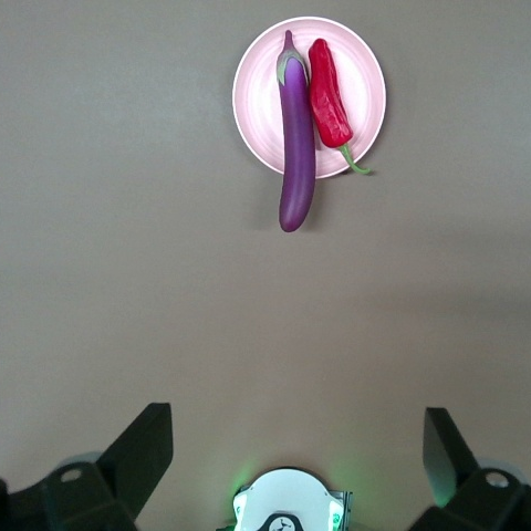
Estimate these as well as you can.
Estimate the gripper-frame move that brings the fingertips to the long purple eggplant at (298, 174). 2.4 cm left, 14.9 cm up, 38.5 cm forward.
